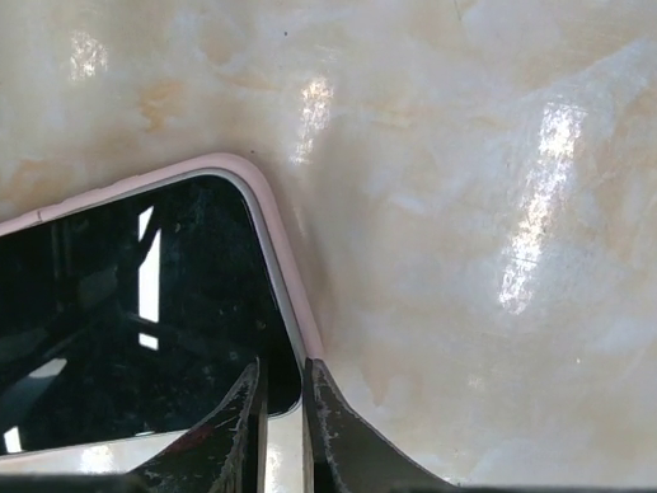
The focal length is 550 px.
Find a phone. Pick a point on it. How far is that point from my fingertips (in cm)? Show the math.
Where the fingertips would meet: pixel (284, 372), depth ≈ 14.9 cm
Phone: pixel (67, 329), depth ≈ 16.5 cm
Forward = object depth - fingertip depth = 16.5 - 14.9 = 1.6 cm
Right of the fingertips ≈ -6.6 cm
Down from the fingertips ≈ -1.0 cm
Total distance = √(forward² + right² + down²) = √(1.6² + (-6.6)² + (-1.0)²) = 6.9 cm
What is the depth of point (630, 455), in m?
0.164
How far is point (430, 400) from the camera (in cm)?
16.8
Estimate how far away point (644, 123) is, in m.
0.131
